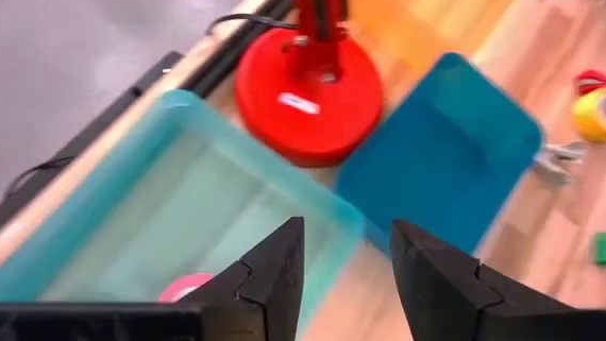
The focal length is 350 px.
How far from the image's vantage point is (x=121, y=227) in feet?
0.966

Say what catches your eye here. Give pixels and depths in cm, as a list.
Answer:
- yellow tape roll (603, 112): 38.8 cm
- dark blue bin (444, 155): 36.3 cm

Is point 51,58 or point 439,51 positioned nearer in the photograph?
point 439,51

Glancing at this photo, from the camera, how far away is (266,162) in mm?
294

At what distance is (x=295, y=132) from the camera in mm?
316

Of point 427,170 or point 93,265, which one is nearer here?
point 93,265

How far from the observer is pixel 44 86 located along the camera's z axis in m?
1.157

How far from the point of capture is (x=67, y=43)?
120.5 centimetres

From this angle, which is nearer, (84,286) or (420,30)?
(84,286)

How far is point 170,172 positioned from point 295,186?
0.113 m

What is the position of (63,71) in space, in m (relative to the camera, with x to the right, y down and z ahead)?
(-0.796, -0.328, 1.179)

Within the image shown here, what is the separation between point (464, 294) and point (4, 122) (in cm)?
143.2

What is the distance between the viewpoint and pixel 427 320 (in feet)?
0.252

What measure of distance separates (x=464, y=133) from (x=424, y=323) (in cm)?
34.0

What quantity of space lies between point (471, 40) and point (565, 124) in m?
0.153

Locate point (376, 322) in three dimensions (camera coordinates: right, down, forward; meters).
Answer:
(0.068, 0.139, 0.308)

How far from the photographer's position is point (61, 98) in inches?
45.53

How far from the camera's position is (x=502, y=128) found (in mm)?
340
